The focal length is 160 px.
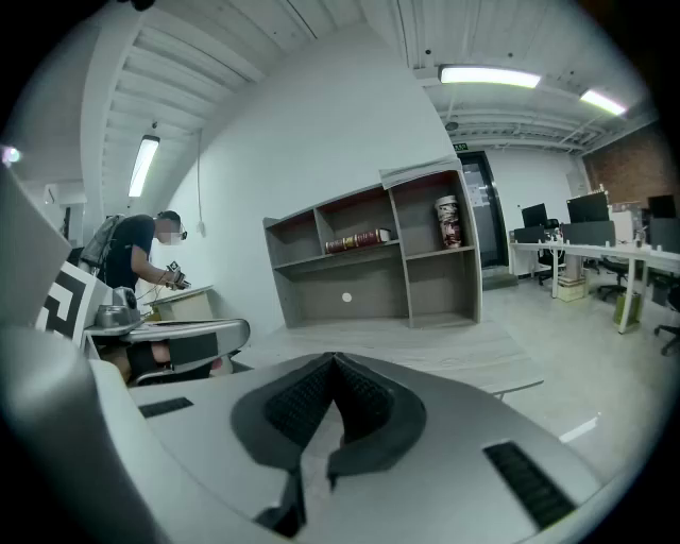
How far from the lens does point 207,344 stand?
3.56 inches

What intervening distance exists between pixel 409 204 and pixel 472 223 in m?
0.27

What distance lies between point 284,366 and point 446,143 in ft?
2.95

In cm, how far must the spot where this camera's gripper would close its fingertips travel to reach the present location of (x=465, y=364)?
41.5

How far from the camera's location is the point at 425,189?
0.58 meters

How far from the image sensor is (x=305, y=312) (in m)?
0.90

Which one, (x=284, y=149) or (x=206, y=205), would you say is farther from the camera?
(x=206, y=205)

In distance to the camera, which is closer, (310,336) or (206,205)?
(310,336)

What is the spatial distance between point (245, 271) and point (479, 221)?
3571mm

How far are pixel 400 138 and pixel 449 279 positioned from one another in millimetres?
667

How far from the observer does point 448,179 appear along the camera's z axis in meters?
0.49

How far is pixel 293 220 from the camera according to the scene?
737mm

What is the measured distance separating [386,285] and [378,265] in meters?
0.10

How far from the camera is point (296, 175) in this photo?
2.629 ft

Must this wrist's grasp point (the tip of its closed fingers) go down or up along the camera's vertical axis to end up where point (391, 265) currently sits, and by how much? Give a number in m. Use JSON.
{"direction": "up", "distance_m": 0.084}

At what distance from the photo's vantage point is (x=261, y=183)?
906 millimetres

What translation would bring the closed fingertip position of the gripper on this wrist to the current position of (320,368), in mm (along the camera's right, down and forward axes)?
(-4, 5, -18)

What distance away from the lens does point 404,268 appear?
537mm

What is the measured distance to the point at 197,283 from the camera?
4.830ft

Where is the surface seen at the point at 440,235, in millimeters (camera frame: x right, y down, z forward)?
(414, -151, 586)

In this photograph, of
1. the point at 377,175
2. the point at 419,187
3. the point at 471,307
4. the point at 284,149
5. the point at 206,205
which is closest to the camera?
the point at 471,307

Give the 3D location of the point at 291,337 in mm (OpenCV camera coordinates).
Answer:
(-217, 299, 692)

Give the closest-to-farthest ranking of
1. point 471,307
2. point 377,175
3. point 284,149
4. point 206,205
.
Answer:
point 471,307, point 377,175, point 284,149, point 206,205

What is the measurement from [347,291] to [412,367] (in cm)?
47.3

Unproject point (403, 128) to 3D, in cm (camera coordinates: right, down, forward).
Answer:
(29.5, -66.4, 56.3)

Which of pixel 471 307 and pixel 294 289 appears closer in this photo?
pixel 471 307

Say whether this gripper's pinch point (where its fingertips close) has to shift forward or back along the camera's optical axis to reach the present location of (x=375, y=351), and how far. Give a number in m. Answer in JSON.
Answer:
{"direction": "forward", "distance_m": 0.370}
